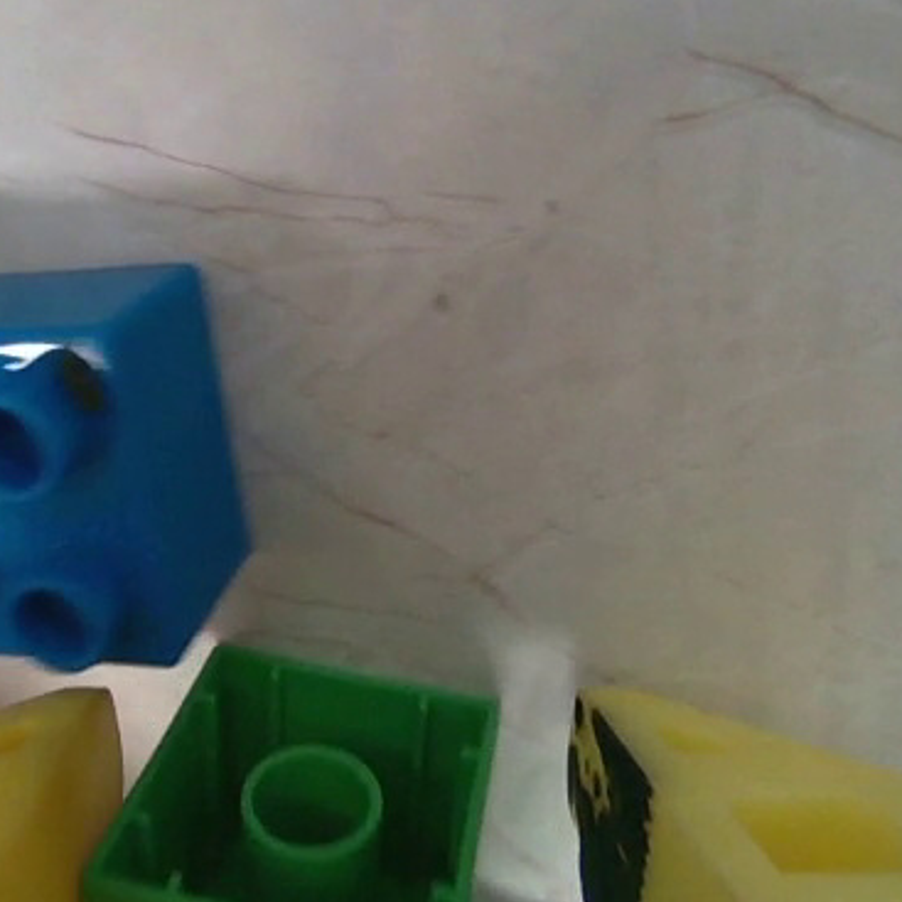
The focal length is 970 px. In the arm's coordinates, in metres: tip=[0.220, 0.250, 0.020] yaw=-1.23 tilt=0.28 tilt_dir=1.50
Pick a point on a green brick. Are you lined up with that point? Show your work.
Green brick: at (298, 824)
Spot straight below the gripper: (343, 738)
Offset right in the picture ≈ -0.004 m
Offset up in the picture ≈ -0.009 m
Picture right, in the arm's axes = (cos(yaw), sin(yaw)) = (cos(-1.23), sin(-1.23)) = (0.334, -0.942)
Picture up, in the arm's axes = (-sin(yaw), cos(yaw)) = (0.942, 0.334)
Move = offset right · picture right + offset up · picture up = -0.004 · (0.334, -0.942) + (-0.009) · (0.942, 0.334) = (-0.010, 0.001) m
New position = tip + move = (0.220, 0.250) + (-0.010, 0.001) = (0.210, 0.251) m
Distance to move = √((-0.010)² + 0.001²) = 0.010 m
Lined up (within 0.02 m)? 0.010 < 0.02, so yes
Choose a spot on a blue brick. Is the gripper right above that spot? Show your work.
Blue brick: at (13, 446)
Spot straight below the gripper: (343, 738)
Offset right in the picture ≈ -0.024 m
Offset up in the picture ≈ 0.033 m
Picture right, in the arm's axes = (cos(yaw), sin(yaw)) = (cos(-1.23), sin(-1.23)) = (0.334, -0.942)
Picture up, in the arm's axes = (-sin(yaw), cos(yaw)) = (0.942, 0.334)
Move = offset right · picture right + offset up · picture up = -0.024 · (0.334, -0.942) + 0.033 · (0.942, 0.334) = (0.023, 0.034) m
New position = tip + move = (0.220, 0.250) + (0.023, 0.034) = (0.243, 0.284) m
Distance to move = √(0.023² + 0.034²) = 0.041 m
Lined up (within 0.02 m)? 0.041 ≥ 0.02, so no
